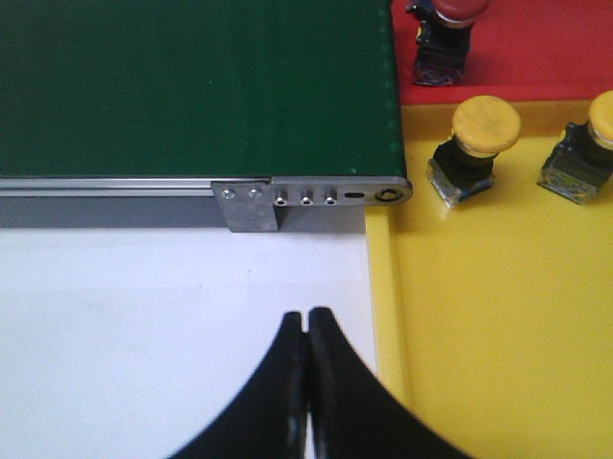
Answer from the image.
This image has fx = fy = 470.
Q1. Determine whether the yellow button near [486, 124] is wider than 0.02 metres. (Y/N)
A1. Y

